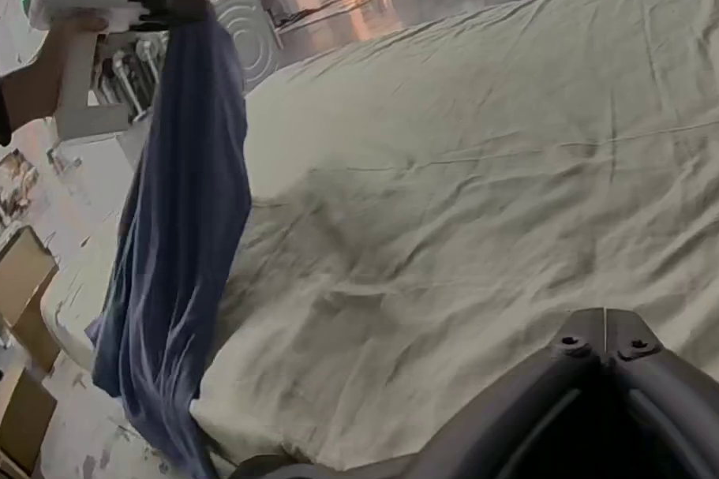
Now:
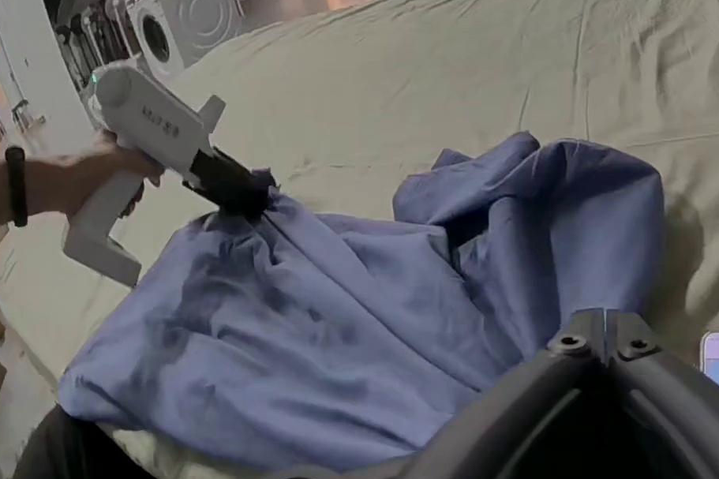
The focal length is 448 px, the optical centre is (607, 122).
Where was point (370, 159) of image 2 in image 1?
[476, 155]
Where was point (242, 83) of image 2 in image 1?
[315, 101]
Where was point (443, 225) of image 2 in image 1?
moved
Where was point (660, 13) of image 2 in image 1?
[715, 13]
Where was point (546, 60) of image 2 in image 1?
[621, 60]
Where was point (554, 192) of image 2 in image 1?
moved
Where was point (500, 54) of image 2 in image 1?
[576, 59]
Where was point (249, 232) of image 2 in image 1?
moved
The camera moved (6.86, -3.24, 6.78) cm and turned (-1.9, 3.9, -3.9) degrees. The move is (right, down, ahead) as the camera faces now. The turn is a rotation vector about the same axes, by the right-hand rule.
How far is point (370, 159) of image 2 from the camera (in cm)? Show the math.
Match in image 1: (476, 155)
Lens distortion: too large to triangulate
Depth ≈ 47.0 cm
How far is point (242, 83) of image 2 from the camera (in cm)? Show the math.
Match in image 1: (315, 101)
Lens distortion: too large to triangulate
Depth ≈ 80.8 cm
